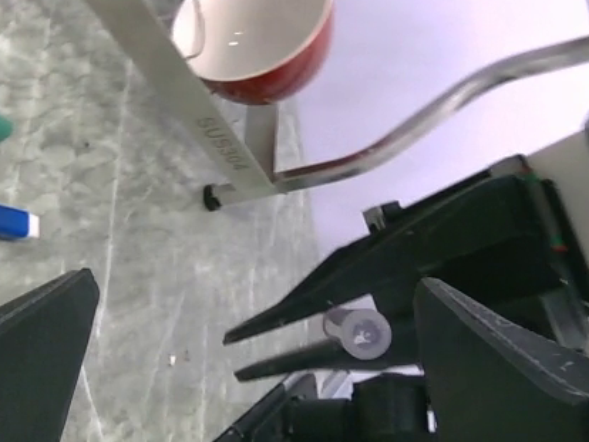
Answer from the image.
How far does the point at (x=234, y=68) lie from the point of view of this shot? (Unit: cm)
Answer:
Somewhere near 39.7 centimetres.
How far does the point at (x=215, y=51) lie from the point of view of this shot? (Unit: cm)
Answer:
40.5 centimetres from the camera.
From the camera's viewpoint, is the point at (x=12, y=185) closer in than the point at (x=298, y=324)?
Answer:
yes
